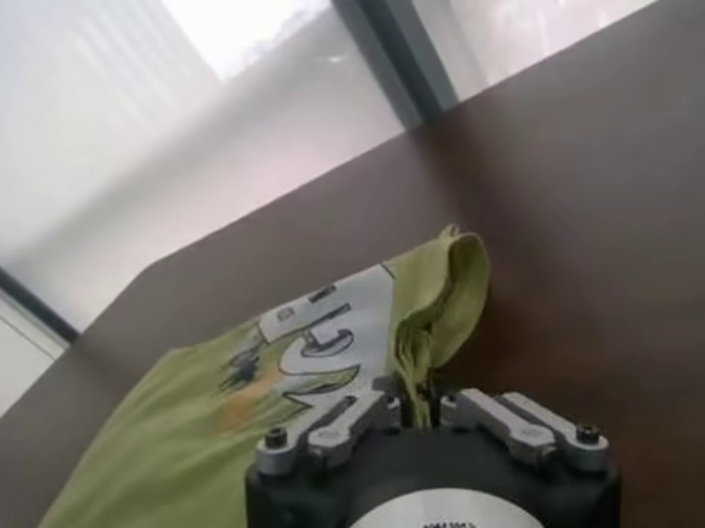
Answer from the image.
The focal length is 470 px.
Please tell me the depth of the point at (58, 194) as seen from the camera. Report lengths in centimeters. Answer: 103 centimeters
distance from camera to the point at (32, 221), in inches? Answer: 43 inches
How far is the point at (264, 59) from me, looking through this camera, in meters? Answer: 0.77 meters
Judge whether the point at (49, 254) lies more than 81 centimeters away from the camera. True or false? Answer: true
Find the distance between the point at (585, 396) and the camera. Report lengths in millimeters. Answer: 167 millimeters
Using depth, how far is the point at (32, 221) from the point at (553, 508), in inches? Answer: 49 inches
